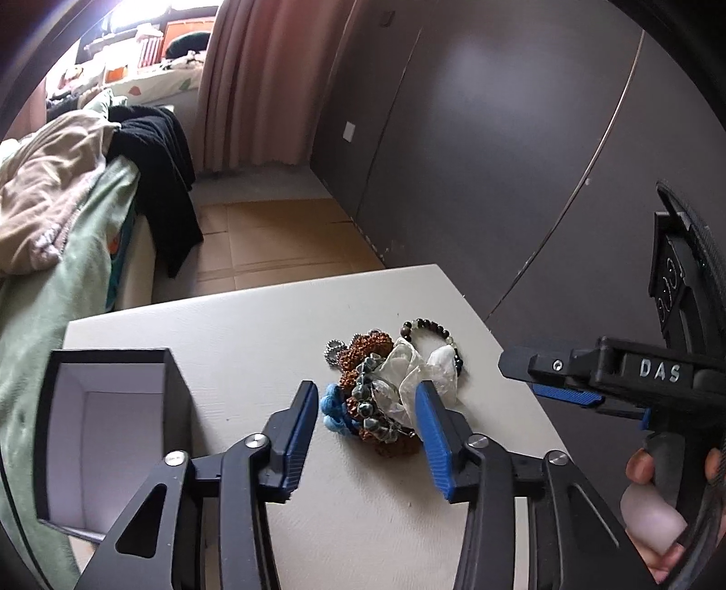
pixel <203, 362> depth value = 19 centimeters.
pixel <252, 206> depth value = 112 centimeters.
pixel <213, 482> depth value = 6 centimeters.
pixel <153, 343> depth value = 18 centimeters.
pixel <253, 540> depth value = 4 centimeters.
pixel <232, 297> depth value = 24 centimeters.
